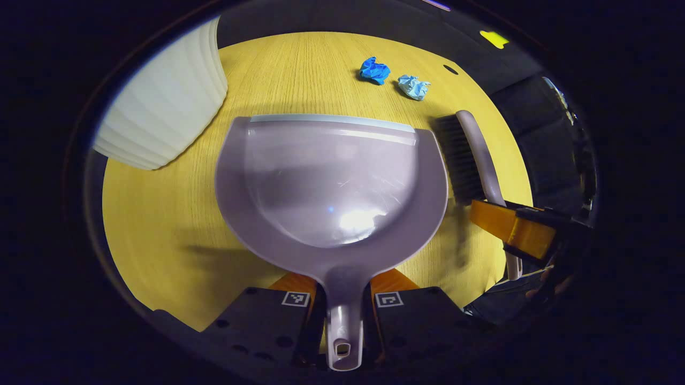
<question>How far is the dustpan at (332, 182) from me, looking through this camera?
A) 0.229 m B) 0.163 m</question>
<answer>B</answer>
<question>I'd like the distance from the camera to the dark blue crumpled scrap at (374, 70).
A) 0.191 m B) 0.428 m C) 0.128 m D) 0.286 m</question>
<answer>A</answer>
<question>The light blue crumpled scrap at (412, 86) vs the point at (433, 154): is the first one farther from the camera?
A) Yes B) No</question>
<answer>A</answer>
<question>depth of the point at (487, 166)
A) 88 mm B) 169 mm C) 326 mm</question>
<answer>B</answer>
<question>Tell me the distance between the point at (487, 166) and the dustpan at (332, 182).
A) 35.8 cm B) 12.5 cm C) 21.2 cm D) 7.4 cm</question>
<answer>C</answer>
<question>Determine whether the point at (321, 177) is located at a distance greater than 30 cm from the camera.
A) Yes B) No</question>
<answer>B</answer>
